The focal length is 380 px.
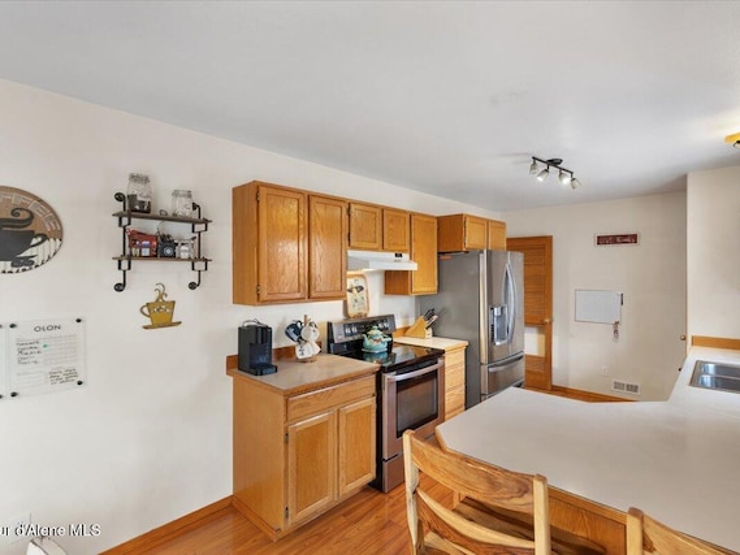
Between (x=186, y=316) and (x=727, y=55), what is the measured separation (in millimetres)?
2938

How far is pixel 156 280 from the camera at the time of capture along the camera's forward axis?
89.1 inches

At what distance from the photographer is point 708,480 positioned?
1.12m

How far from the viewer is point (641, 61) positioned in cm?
156

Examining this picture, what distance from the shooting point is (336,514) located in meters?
2.48

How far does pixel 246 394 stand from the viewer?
2475 millimetres

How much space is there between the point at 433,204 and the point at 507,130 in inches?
75.4

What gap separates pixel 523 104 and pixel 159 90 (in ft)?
5.98

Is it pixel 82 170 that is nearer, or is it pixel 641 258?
pixel 82 170

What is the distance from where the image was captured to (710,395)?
193 cm

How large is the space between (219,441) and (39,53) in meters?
2.20

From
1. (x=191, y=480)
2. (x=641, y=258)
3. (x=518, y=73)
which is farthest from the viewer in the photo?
(x=641, y=258)

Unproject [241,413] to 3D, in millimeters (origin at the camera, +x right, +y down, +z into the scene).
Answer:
(-830, 886, 2514)

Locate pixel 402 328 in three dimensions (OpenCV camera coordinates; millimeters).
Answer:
(337, 517, 3889)

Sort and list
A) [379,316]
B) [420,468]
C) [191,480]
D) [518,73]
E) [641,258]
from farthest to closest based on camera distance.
[641,258], [379,316], [191,480], [518,73], [420,468]

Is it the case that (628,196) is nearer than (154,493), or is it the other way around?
(154,493)

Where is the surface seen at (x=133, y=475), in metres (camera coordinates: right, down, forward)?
(-1.31, 1.10, 2.17)

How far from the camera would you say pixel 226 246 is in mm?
2563

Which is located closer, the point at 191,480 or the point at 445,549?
the point at 445,549

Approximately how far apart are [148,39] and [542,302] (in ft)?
15.6

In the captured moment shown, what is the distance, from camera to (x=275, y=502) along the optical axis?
7.30 feet

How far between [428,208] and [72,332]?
3.23 metres

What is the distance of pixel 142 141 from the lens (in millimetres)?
2211
